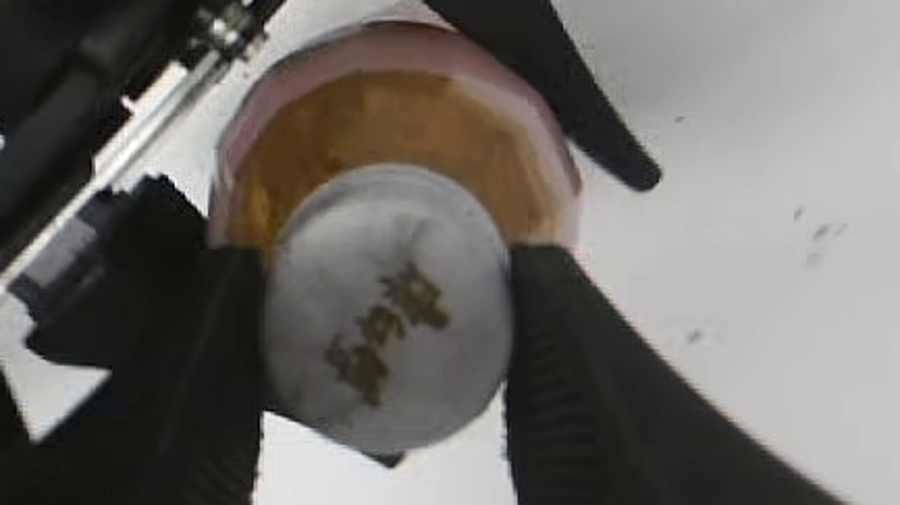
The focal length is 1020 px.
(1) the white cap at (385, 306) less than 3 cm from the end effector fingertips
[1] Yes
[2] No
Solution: [1]
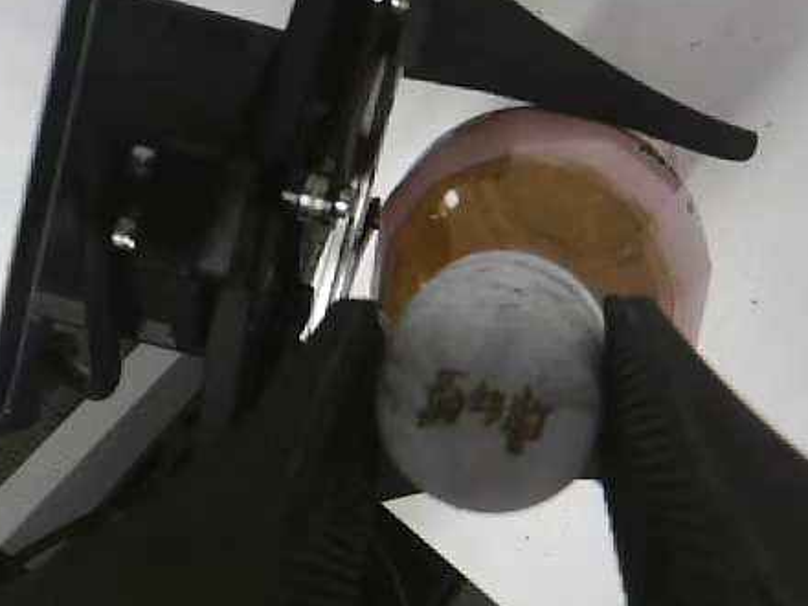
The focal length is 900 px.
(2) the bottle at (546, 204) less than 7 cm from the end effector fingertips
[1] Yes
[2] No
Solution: [1]
